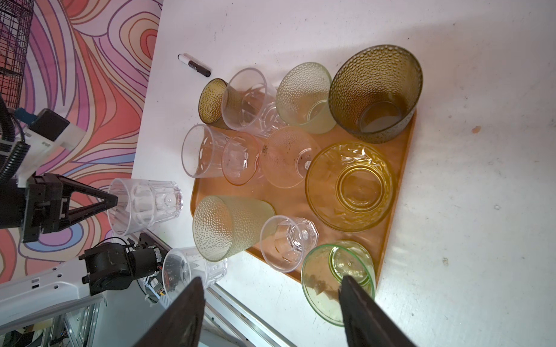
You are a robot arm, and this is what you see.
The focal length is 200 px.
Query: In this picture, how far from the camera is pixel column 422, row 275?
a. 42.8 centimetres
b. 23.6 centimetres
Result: b
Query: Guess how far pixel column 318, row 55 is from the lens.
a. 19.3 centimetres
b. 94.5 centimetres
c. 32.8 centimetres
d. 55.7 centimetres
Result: c
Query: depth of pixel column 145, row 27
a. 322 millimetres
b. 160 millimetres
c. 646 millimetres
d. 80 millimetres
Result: c
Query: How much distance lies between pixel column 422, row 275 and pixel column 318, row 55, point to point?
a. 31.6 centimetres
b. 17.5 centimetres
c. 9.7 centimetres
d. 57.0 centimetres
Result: a
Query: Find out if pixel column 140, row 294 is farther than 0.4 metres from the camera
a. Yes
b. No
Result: a
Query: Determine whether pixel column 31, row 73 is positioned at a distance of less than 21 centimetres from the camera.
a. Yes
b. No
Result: b
